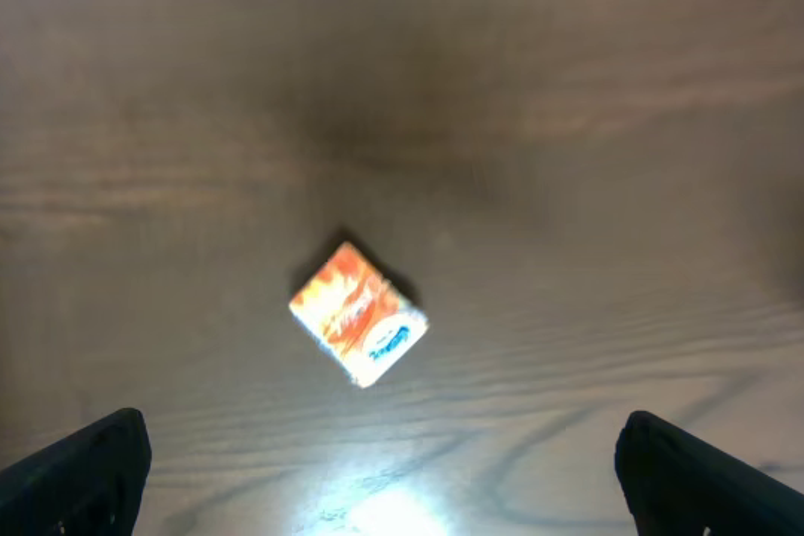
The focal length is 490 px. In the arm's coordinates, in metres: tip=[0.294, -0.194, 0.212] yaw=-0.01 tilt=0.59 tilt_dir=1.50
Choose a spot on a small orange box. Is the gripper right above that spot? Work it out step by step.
Small orange box: pixel (358, 314)
Going straight down, the gripper lands at: (361, 369)
Error right in the image: about -0.002 m
Error up in the image: about 0.031 m
Image right, in the arm's axes = (cos(yaw), sin(yaw)) = (cos(-0.01), sin(-0.01)) = (1.000, -0.010)
Image up, in the arm's axes = (-sin(yaw), cos(yaw)) = (0.010, 1.000)
Move = error right * image right + error up * image up = -0.002 * (1.000, -0.010) + 0.031 * (0.010, 1.000) = (-0.002, 0.031) m
Target = tip + move = (0.294, -0.194) + (-0.002, 0.031) = (0.292, -0.163) m
Distance to move = sqrt((-0.002)^2 + 0.031^2) = 0.031 m
Lined up (within 0.02 m)? 0.031 >= 0.02, so no
